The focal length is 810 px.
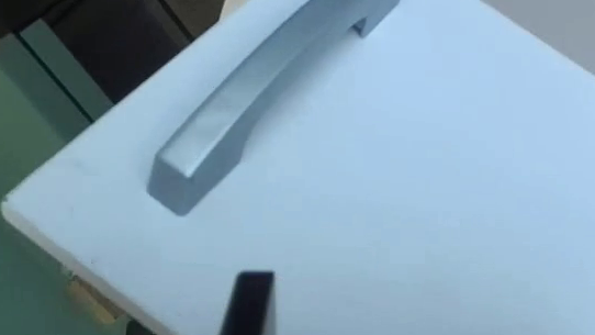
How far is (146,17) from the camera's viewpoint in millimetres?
1973

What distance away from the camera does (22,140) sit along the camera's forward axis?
180.2cm

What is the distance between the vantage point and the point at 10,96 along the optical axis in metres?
1.699

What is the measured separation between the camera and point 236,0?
0.640 meters

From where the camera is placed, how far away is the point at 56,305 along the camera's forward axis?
2.134 meters

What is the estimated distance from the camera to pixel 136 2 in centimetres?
196.6

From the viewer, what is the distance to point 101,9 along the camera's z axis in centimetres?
193.7

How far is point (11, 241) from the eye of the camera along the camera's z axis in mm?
2101
